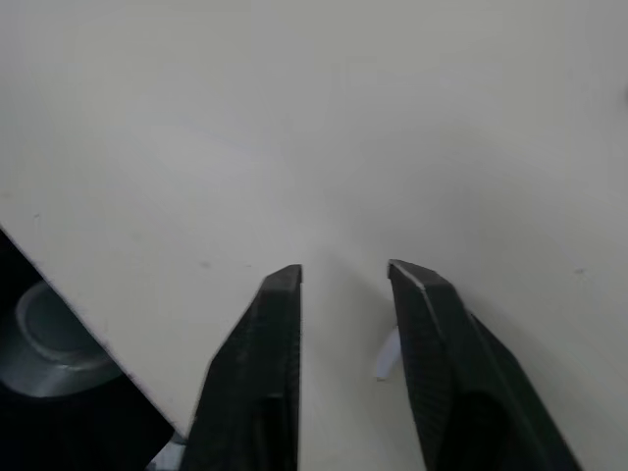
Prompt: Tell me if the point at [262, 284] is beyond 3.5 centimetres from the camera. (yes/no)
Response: yes

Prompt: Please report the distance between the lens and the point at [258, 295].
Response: 7.7 centimetres

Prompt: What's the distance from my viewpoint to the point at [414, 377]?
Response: 7.6 centimetres

